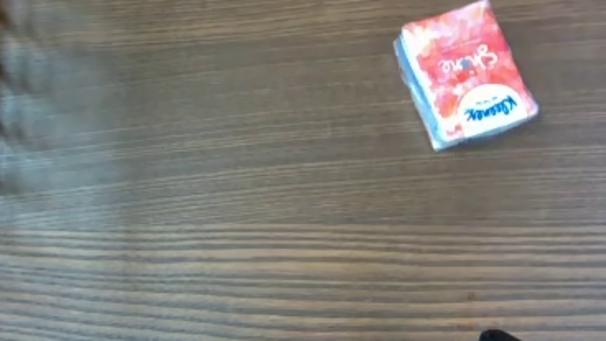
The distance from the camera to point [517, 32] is 35.1 cm.
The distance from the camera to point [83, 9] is 34.9 cm.
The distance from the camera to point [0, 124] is 33.5 cm.
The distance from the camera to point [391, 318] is 32.4 cm.
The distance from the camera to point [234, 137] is 33.8 cm.
